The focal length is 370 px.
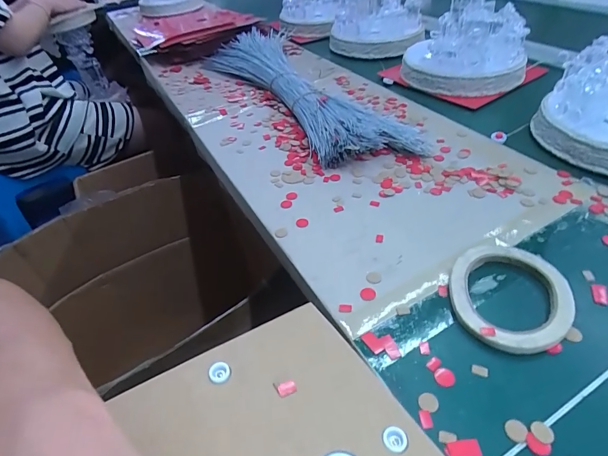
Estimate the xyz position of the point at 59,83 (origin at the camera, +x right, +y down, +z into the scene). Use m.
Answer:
(-0.754, -0.447, 1.137)

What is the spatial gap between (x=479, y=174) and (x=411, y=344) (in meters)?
0.261

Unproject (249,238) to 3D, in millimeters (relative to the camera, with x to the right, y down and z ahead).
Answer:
(-141, 28, 964)

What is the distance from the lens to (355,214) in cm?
41.8

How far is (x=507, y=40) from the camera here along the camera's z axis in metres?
0.597

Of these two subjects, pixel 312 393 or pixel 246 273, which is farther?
pixel 246 273

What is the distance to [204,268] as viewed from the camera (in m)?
1.022

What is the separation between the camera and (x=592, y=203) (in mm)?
398

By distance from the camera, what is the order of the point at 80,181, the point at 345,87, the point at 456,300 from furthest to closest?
the point at 80,181, the point at 345,87, the point at 456,300

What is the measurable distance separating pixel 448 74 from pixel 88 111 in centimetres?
113.0

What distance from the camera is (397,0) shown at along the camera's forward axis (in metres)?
0.745

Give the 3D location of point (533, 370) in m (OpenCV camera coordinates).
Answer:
(0.170, 0.106, 0.273)

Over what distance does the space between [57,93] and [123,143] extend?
234 mm

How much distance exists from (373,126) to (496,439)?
37.9 cm

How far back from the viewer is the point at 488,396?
26.2 centimetres

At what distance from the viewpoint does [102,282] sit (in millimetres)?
960

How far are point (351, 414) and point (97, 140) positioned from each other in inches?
50.95

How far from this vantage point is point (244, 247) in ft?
3.233

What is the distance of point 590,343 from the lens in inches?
11.20

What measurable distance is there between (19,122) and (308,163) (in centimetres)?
99.2

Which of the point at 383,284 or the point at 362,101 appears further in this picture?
the point at 362,101

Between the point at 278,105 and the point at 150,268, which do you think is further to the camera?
the point at 150,268

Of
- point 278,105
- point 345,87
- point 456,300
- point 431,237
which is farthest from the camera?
point 345,87
